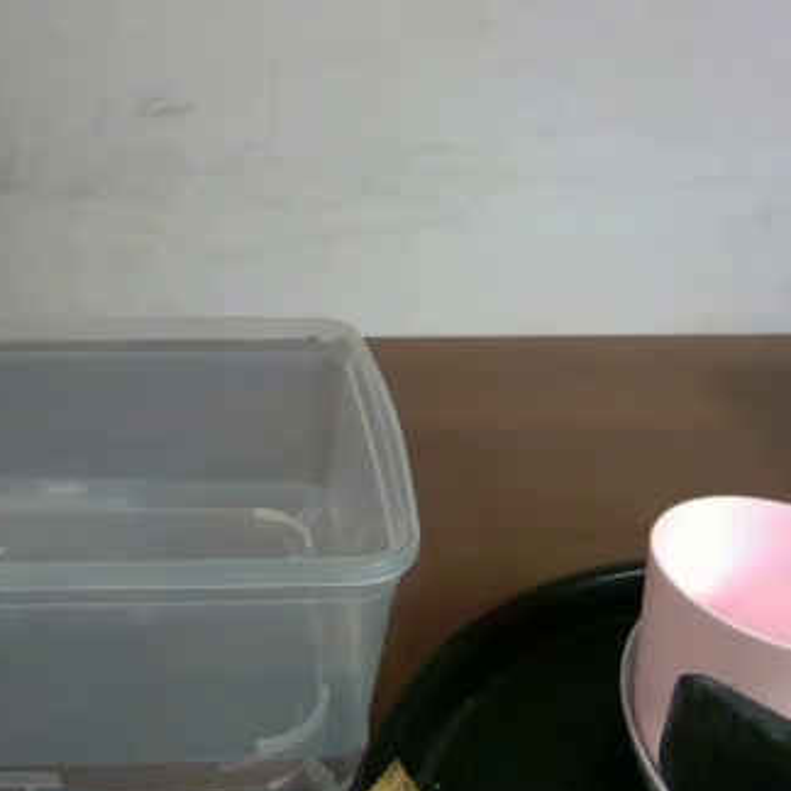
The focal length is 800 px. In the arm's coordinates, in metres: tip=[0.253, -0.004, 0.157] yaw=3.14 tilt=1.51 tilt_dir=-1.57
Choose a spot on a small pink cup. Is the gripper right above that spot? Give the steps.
Small pink cup: at (784, 606)
Spot straight below the gripper: below the picture
Error right in the picture ≈ 0.177 m
Error up in the picture ≈ 0.144 m
Picture right, in the arm's axes = (cos(yaw), sin(yaw)) = (cos(3.14), sin(3.14)) = (-1.000, 0.002)
Picture up, in the arm's axes = (-sin(yaw), cos(yaw)) = (-0.002, -1.000)
Move = error right × picture right + error up × picture up = 0.177 × (-1.000, 0.002) + 0.144 × (-0.002, -1.000) = (-0.177, -0.144) m
Goal = tip + move = (0.253, -0.004) + (-0.177, -0.144) = (0.076, -0.148) m
Length of the move = √((-0.177)² + (-0.144)²) = 0.228 m
Lined up (within 0.02 m)? 0.228 ≥ 0.02, so no
